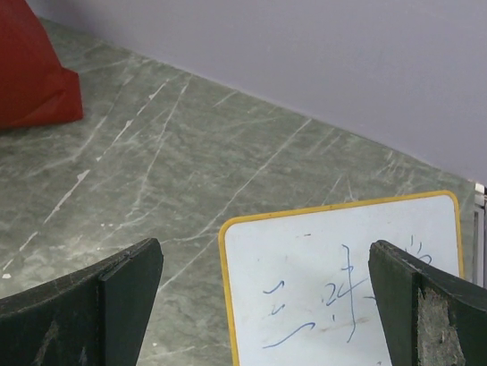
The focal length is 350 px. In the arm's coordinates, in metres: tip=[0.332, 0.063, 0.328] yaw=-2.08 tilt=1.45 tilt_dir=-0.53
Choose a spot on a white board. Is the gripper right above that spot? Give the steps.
White board: at (308, 337)
Going straight down, the gripper lands at: (236, 350)
Error right in the picture ≈ 0.077 m
Error up in the picture ≈ 0.016 m
Picture right, in the arm's axes = (cos(yaw), sin(yaw)) = (cos(-2.08), sin(-2.08)) = (-0.487, -0.873)
Picture up, in the arm's axes = (-sin(yaw), cos(yaw)) = (0.873, -0.487)
Move = error right · picture right + error up · picture up = 0.077 · (-0.487, -0.873) + 0.016 · (0.873, -0.487) = (-0.024, -0.075) m
Goal = tip + move = (0.332, 0.063) + (-0.024, -0.075) = (0.308, -0.012) m
Length of the move = √((-0.024)² + (-0.075)²) = 0.079 m
Lined up (within 0.02 m)? 0.079 ≥ 0.02, so no
